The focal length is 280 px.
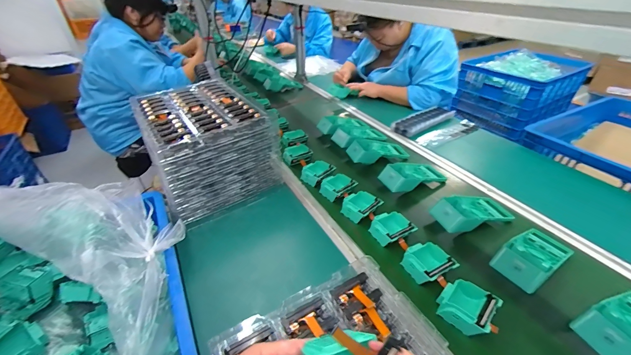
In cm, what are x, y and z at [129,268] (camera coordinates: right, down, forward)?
(-33.4, 16.4, 50.4)

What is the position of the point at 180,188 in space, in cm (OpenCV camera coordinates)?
(-29.3, 2.3, 60.9)

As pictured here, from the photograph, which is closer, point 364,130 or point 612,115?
point 364,130

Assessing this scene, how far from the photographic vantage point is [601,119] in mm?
1307

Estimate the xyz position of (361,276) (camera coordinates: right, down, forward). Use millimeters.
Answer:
(74, 160, 451)

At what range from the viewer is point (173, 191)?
60.4 centimetres

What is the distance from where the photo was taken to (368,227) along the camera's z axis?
2.149 ft

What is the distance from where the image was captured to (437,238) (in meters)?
0.639

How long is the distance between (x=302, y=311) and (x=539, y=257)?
502 millimetres

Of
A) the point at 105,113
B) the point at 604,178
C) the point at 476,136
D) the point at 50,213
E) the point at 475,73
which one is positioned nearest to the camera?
the point at 50,213

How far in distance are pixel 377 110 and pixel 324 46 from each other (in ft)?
2.932

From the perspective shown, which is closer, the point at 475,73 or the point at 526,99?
the point at 526,99

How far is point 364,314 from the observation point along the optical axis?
0.417 meters

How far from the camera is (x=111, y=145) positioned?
1.381 meters

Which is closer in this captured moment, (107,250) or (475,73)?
(107,250)

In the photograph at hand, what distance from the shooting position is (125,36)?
124.7 centimetres

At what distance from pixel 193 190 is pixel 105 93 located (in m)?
1.019

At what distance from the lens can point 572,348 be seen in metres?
0.440

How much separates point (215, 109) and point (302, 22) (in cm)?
92.4

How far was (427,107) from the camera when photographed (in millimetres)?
1177

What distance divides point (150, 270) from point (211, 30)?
3.527 feet

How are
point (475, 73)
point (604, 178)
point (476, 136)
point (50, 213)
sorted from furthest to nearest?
point (475, 73) → point (476, 136) → point (604, 178) → point (50, 213)

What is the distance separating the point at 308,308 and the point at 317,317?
0.70 inches
